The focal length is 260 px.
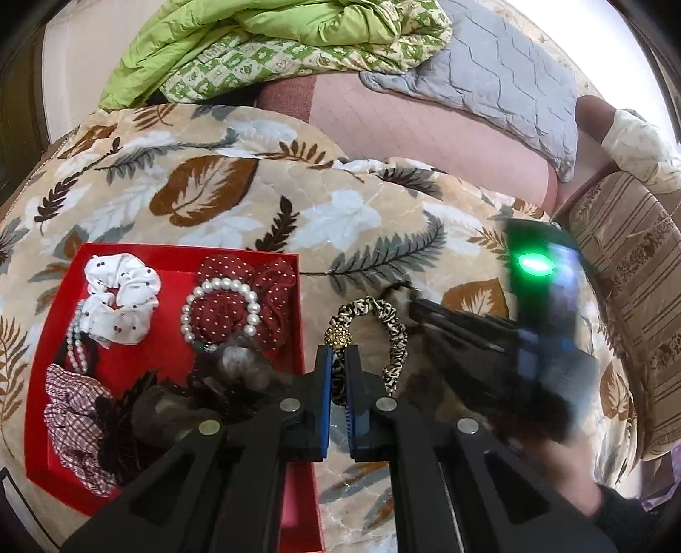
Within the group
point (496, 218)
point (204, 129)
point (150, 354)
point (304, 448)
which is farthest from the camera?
point (496, 218)

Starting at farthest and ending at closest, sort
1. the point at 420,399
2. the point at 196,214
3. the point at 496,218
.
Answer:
the point at 496,218, the point at 196,214, the point at 420,399

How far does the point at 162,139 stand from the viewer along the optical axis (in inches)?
12.60

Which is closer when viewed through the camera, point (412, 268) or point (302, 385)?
point (302, 385)

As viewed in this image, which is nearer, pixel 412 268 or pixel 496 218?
pixel 412 268

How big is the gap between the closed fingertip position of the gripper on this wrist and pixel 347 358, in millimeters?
24

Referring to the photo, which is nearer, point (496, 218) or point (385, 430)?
point (385, 430)

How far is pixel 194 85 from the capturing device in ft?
1.08

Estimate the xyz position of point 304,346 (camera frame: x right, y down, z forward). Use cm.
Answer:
(-2.8, 5.2, 21.7)

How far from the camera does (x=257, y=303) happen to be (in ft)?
0.64

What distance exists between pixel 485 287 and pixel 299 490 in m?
0.33

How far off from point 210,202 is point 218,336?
194 mm

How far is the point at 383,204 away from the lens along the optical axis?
35.7 cm

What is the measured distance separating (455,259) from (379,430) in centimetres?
31.7

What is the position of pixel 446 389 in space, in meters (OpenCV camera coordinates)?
(0.101, 0.097, 0.216)

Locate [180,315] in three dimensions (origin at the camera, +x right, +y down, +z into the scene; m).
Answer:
(-0.135, 0.026, 0.195)

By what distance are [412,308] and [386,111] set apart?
370mm

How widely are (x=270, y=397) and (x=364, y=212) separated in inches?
10.60

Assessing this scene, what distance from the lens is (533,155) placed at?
0.47m

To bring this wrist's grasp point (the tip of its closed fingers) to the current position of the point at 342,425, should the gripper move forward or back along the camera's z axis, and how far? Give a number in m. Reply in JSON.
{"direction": "forward", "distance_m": 0.049}

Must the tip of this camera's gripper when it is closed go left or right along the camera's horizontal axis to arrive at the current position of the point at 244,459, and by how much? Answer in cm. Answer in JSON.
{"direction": "left", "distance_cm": 2.4}

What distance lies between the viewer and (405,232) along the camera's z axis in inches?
13.23

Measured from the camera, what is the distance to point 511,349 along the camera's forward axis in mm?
114

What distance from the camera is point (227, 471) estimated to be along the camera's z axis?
5.8 centimetres

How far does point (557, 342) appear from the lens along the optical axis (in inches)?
3.50

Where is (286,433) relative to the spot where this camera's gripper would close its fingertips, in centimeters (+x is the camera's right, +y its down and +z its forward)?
(-1.5, 1.0, -6.1)

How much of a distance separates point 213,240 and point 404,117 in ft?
1.28
